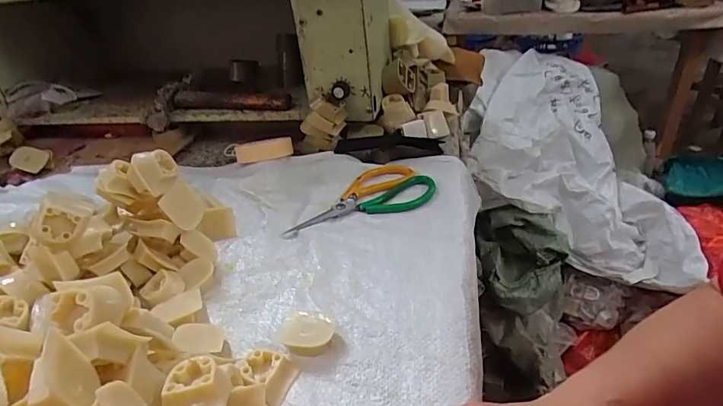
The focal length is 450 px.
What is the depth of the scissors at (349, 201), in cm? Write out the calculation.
Opposite edges: (284, 231), (431, 199)
Real size across the view: about 18.8 cm
Size in pixels = sqrt((431 - 284)^2 + (231 - 199)^2) = 150 px
Distance = focal length * real size / size in pixels = 450 * 18.8 / 150 = 56.4 cm
